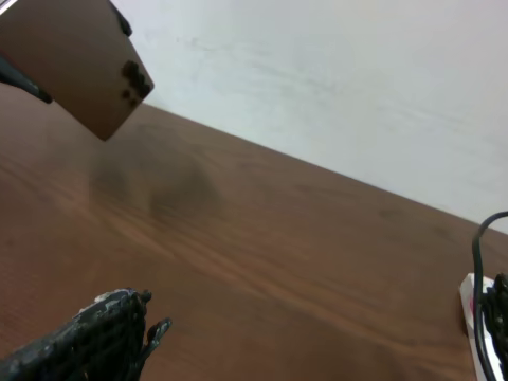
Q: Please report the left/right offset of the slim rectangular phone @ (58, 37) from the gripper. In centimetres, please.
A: For the slim rectangular phone @ (58, 37): 16.8 cm left.
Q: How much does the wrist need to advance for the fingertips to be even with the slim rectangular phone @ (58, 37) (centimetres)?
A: That'd be 17.8 cm.
